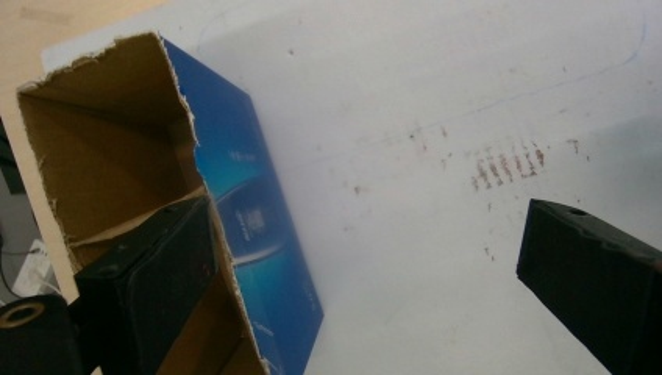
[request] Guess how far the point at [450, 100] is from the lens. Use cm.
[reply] Roughly 33.4 centimetres.
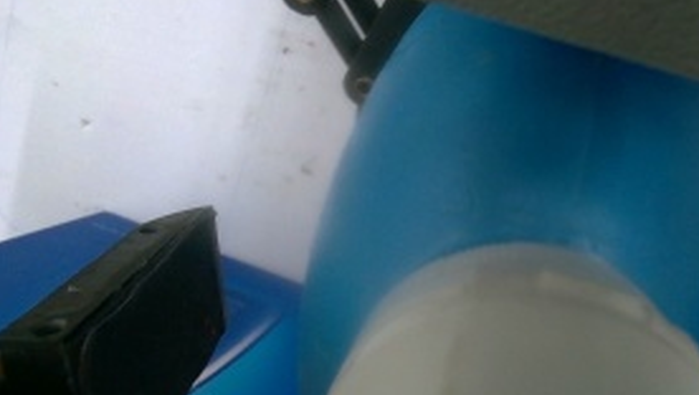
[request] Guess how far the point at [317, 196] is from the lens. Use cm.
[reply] Roughly 36.9 centimetres.
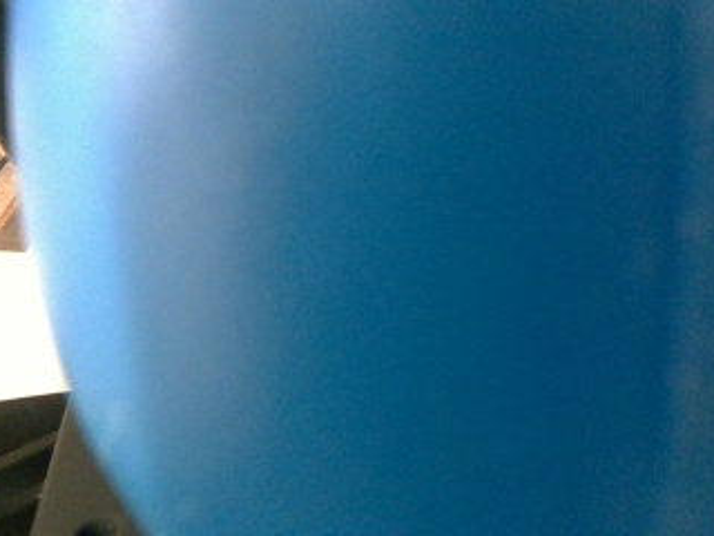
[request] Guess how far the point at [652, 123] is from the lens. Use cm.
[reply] Roughly 4.8 centimetres.
